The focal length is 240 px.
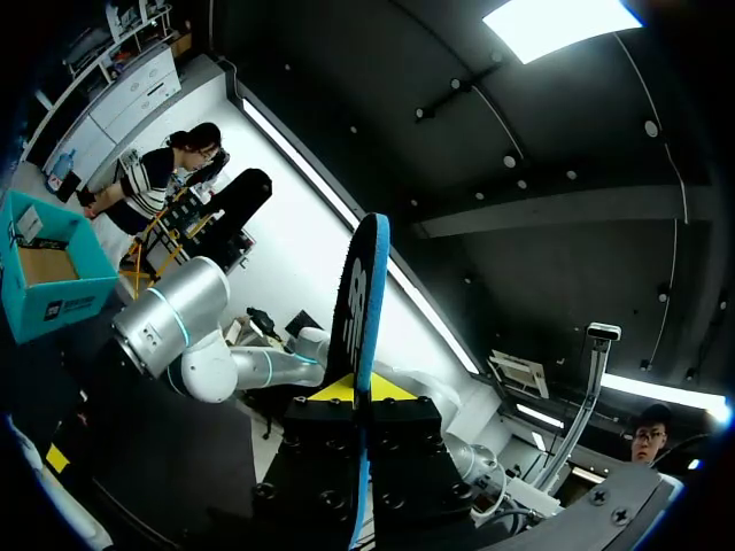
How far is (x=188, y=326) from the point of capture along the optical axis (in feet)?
0.810

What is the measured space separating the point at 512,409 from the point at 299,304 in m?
5.202

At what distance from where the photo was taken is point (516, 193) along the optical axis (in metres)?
1.675

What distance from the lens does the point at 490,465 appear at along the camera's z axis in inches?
16.32

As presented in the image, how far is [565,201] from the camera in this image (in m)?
1.226

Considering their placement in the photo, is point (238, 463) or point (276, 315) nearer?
point (238, 463)

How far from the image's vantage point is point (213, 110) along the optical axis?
2.451 metres

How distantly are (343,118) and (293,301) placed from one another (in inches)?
103.37

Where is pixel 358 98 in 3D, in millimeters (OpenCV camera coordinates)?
(-83, -2285, 2392)

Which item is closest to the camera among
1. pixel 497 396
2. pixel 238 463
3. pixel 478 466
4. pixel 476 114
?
pixel 478 466

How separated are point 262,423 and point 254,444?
1.651 feet

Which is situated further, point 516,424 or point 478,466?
point 516,424

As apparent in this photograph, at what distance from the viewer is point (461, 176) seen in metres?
2.305

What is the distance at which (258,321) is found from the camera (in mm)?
2553

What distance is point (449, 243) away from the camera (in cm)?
339.9

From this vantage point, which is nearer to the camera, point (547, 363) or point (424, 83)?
point (424, 83)

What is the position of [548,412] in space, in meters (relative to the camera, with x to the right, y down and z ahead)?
(3.414, 2.449, 3.064)

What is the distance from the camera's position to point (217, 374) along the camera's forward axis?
9.99 inches

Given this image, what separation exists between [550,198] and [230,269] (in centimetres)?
310.1

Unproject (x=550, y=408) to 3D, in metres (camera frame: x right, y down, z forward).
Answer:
(3.354, 2.293, 2.984)

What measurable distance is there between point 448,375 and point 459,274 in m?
2.050

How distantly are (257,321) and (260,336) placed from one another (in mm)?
265

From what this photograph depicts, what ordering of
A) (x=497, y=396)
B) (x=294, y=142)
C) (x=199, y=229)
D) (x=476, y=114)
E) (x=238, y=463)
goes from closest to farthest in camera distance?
(x=238, y=463) → (x=476, y=114) → (x=199, y=229) → (x=294, y=142) → (x=497, y=396)
